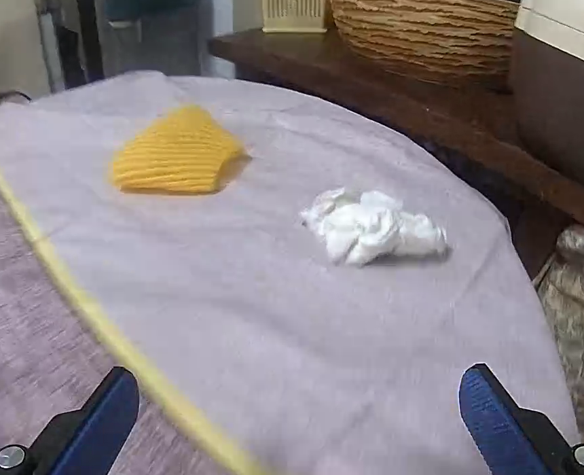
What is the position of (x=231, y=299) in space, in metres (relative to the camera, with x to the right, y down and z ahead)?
(-0.035, 0.035, 0.236)

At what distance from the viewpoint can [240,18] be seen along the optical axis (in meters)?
0.81

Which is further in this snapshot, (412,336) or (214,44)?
(214,44)

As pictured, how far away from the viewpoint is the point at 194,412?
7.18 inches

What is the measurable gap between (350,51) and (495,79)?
0.864 feet

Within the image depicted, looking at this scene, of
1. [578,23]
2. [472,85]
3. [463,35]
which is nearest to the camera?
[578,23]

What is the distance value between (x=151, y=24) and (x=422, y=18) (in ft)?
2.00

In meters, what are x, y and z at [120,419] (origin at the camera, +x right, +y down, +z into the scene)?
(-0.045, 0.047, 0.094)

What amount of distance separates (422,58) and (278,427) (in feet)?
1.64

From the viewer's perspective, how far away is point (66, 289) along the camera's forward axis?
24.1 cm

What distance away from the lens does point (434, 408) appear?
18.1cm

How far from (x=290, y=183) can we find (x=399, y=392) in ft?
0.61

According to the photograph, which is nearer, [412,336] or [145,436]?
[145,436]

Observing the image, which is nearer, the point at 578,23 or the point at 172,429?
the point at 172,429

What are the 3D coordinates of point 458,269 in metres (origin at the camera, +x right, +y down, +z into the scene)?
(0.106, 0.020, 0.251)

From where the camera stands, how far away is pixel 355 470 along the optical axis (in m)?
0.16

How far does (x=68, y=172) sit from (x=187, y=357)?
243 mm

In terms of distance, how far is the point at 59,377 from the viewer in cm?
19.3

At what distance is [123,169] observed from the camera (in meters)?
0.31

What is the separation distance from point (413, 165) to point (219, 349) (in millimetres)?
229

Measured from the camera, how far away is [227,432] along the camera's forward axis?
17.5 cm

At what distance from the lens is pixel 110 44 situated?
786mm

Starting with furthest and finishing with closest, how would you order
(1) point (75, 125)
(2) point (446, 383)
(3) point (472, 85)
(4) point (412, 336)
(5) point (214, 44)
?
(5) point (214, 44) → (3) point (472, 85) → (1) point (75, 125) → (4) point (412, 336) → (2) point (446, 383)
